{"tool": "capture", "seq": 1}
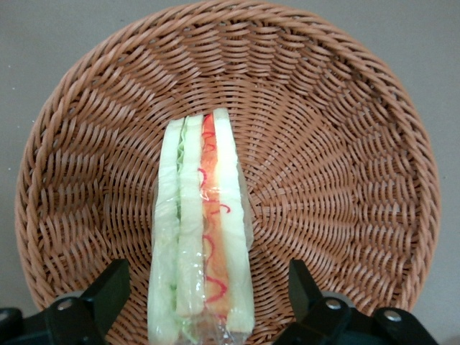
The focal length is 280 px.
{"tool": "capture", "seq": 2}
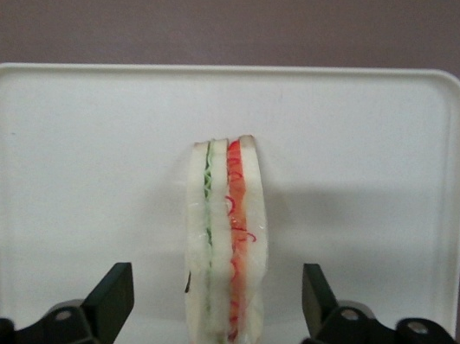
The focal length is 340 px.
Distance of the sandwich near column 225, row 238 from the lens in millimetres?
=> 201
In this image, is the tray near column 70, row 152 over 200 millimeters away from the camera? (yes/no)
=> yes
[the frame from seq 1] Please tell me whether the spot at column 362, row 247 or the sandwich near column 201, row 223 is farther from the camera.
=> spot at column 362, row 247
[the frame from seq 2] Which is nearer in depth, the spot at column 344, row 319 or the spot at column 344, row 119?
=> spot at column 344, row 319
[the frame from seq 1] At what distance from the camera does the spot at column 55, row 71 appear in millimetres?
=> 225
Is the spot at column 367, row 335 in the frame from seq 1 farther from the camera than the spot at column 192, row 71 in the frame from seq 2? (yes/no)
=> no
